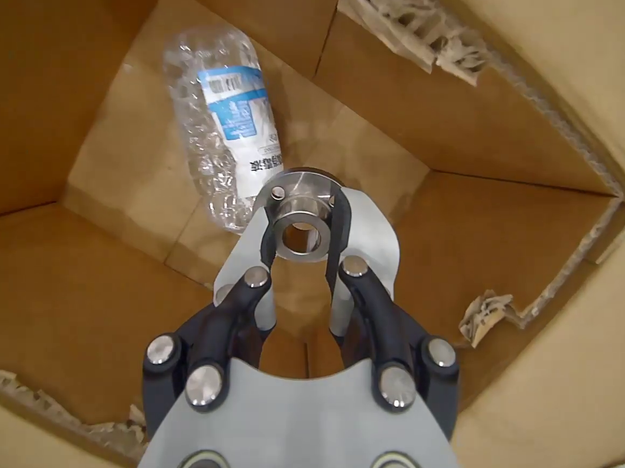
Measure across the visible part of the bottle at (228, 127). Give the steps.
Real size ≈ 7.4 cm
Edges: (182, 139), (272, 116)
Apparent size = √((272 - 182)² + (139 - 116)²) = 93 px
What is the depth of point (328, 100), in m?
0.24
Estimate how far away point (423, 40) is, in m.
0.10
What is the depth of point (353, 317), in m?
0.08
